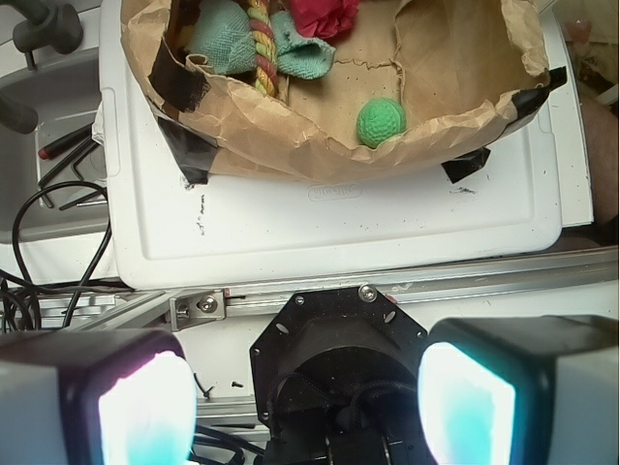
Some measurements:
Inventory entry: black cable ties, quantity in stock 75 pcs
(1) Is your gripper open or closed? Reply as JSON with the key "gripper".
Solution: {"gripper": "open"}
(2) Would you say the spot at pixel <192, 342> or the spot at pixel <293, 25> is farther from the camera? Reply in plain English.
Solution: The spot at pixel <192, 342>, by depth.
(3) How far from the spot at pixel <337, 40> is the bare aluminium frame rail @ <407, 292>? Reply in plain English.
Solution: It comes to 23.6 centimeters.
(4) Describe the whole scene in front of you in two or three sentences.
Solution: A brown paper bag with black tape on it sits on a white plastic lid, holding a green textured ball, a multicoloured rope, teal fabric and something red. To the left is a grey tray with a few dark tools and some black cables. Metal rails and a black mount run across the lower part of the view, between two brightly glowing gripper fingers.
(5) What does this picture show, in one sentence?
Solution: It shows a view from above of an open paper bag of colourful soft items on a white lid, with your two glowing gripper fingers at the bottom.
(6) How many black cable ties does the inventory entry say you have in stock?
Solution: 75 pcs
